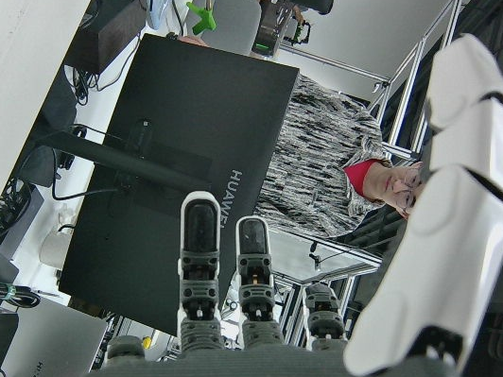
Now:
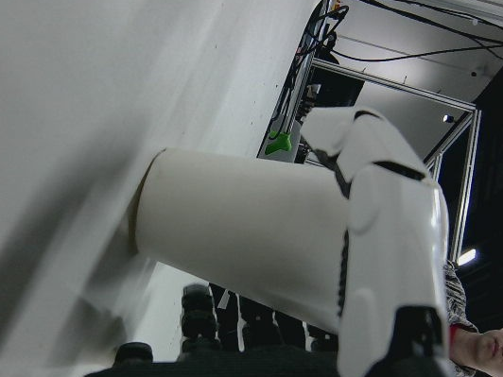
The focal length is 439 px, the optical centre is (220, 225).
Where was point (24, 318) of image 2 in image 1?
out of view
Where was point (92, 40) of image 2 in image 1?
out of view
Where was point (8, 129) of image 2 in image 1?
out of view
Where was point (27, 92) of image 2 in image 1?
out of view
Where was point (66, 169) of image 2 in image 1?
out of view
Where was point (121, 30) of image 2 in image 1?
out of view
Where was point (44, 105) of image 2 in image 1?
out of view
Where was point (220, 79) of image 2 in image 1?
out of view
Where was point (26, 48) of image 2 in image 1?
out of view
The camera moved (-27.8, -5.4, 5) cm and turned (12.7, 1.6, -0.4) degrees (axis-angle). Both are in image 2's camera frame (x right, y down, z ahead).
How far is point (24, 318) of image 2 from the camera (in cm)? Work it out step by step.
Match in image 1: out of view, so can't triangulate
Depth ≈ 13.0 cm
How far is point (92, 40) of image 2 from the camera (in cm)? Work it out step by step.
Match in image 1: out of view, so can't triangulate
Depth ≈ 11.7 cm
